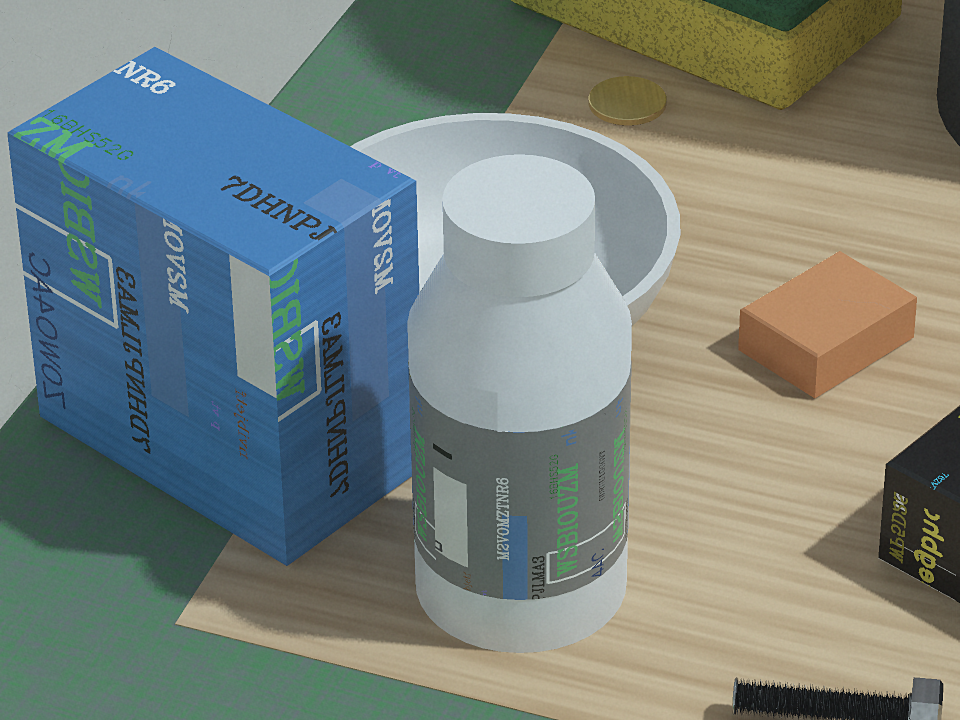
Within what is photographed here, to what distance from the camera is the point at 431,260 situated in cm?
83.3

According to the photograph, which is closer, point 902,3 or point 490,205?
point 490,205

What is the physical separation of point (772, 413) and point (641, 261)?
5.0cm

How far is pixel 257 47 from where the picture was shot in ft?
8.397

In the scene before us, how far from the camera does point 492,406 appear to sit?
69.1 cm

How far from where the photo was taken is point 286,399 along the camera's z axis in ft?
2.384

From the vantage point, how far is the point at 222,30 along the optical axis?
257.8 cm

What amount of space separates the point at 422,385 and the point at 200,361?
59mm

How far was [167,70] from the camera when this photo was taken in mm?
762

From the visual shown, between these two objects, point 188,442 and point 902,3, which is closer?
point 188,442

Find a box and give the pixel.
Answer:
[219, 299]

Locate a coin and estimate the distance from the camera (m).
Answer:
(627, 100), 0.889 m

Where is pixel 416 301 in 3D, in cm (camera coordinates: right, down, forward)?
(-1.3, -1.2, 70.7)

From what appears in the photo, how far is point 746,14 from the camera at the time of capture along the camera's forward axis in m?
0.876

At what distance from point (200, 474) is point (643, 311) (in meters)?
0.108

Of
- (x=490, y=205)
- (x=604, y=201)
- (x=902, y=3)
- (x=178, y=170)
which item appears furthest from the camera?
(x=902, y=3)

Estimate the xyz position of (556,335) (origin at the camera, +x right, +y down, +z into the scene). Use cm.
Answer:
(1.5, -0.5, 68.7)

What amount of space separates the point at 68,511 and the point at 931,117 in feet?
0.831

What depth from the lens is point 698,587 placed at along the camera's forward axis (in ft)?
2.451
